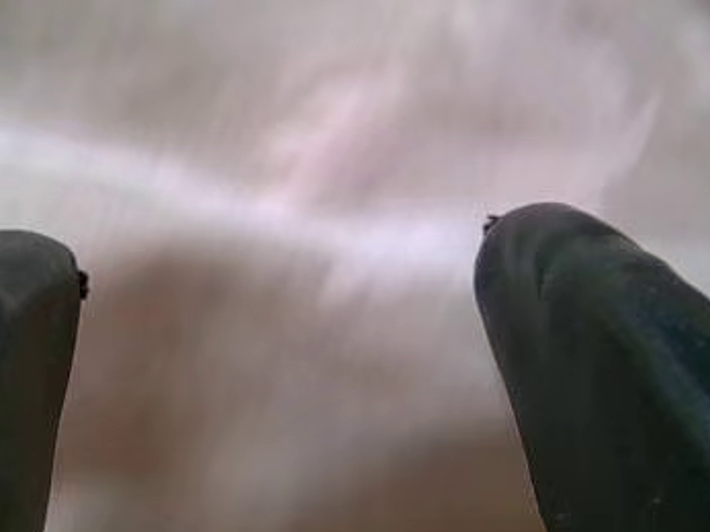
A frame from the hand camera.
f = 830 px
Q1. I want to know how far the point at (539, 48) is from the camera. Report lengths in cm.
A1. Somewhere near 13.3 cm.

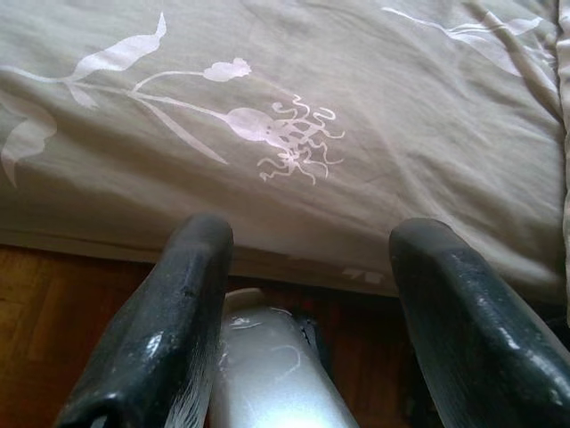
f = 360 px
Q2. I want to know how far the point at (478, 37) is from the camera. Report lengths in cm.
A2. Somewhere near 25.8 cm.

